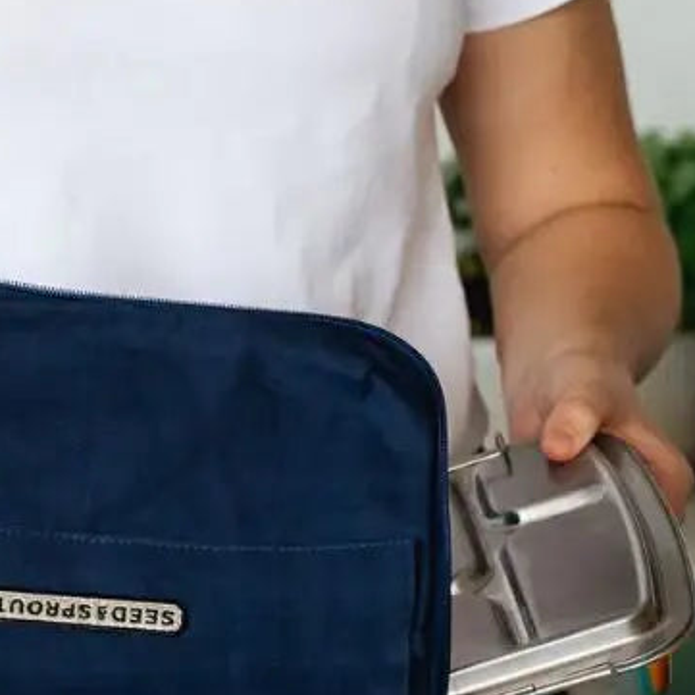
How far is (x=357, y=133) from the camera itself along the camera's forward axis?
3.99ft

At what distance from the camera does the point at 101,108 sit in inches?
46.3

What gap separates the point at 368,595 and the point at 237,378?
10cm

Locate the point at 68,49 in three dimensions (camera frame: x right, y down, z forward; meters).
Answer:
(-0.13, -0.14, 1.17)

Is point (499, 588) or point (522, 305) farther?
point (522, 305)

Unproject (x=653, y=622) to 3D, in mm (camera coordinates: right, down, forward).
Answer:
(118, 106, 941)

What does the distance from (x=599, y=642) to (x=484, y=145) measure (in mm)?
463

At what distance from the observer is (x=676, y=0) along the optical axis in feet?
9.88

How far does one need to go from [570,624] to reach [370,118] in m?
0.36

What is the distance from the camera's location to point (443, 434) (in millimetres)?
951

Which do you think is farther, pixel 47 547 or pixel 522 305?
pixel 522 305

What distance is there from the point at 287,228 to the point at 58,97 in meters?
0.13

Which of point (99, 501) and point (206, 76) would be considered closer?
point (99, 501)

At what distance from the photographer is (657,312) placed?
1.26 meters

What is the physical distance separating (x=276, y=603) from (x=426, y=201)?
0.41 metres

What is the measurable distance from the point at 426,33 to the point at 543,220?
0.13m

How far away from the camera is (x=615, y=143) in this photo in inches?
51.8

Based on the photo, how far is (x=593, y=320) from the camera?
3.99 ft

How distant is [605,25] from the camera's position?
53.1 inches

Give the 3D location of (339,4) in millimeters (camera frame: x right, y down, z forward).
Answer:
(-4, -169, 1202)

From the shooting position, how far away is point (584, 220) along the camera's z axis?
1.29m
